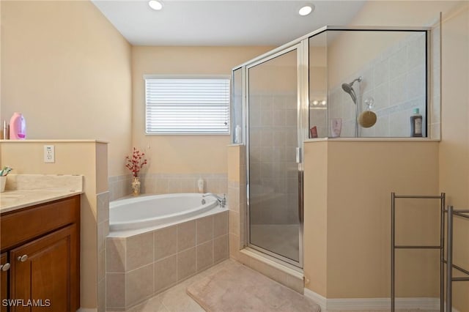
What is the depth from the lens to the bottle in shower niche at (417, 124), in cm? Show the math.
Edge pixels: (416, 107), (416, 137)
Actual size parallel to the image plane ≈ 21.5 cm
Size in pixels = 137 - 107 = 30 px
Focal length ≈ 210 px
Depth = focal length · actual size / size in pixels = 210 · 21.5 / 30 = 150.5 cm
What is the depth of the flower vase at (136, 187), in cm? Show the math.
Edge pixels: (136, 176), (136, 195)
Actual size parallel to the image plane ≈ 25.8 cm
Size in pixels = 195 - 176 = 19 px
Depth = focal length · actual size / size in pixels = 210 · 25.8 / 19 = 285.2 cm
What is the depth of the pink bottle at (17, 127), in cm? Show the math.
Edge pixels: (17, 112), (17, 139)
Actual size parallel to the image plane ≈ 19.1 cm
Size in pixels = 139 - 112 = 27 px
Depth = focal length · actual size / size in pixels = 210 · 19.1 / 27 = 148.6 cm
